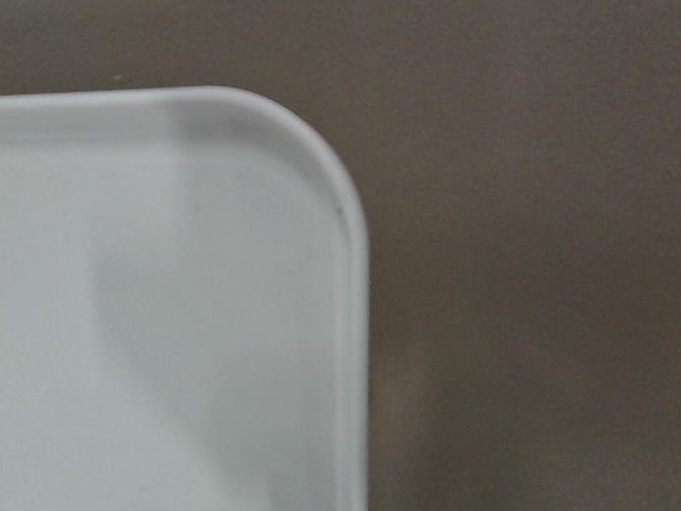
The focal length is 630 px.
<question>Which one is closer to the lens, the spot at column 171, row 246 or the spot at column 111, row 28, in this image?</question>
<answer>the spot at column 171, row 246</answer>
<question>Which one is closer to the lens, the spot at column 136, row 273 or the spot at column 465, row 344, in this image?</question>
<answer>the spot at column 136, row 273</answer>
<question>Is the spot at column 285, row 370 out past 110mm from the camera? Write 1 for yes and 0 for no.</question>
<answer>1</answer>
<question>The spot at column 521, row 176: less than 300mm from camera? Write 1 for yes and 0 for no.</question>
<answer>1</answer>
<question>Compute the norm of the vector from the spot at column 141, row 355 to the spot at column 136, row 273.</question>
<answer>approximately 23mm</answer>
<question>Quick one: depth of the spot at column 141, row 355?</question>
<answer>approximately 171mm</answer>
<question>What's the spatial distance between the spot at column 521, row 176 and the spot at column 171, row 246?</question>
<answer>approximately 98mm</answer>
